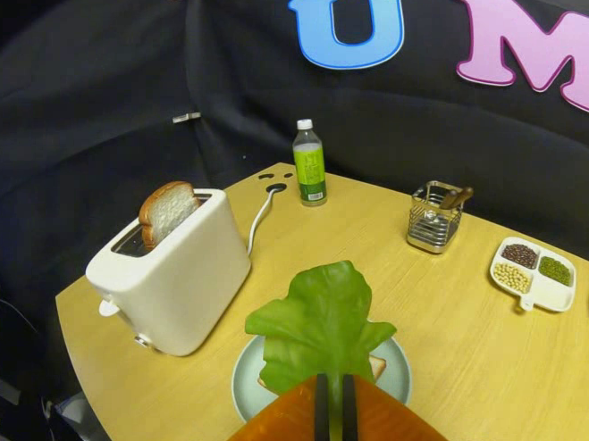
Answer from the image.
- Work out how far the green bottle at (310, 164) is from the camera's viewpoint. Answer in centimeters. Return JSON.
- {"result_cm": 58.8}
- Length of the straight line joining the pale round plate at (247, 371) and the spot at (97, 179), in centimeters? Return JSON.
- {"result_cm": 90.0}
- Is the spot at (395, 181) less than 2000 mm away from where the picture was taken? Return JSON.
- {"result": true}
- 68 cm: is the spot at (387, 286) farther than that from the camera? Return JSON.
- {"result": false}
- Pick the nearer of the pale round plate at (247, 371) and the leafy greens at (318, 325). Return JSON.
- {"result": "leafy greens"}
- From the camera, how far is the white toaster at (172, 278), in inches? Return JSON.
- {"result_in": 11.8}
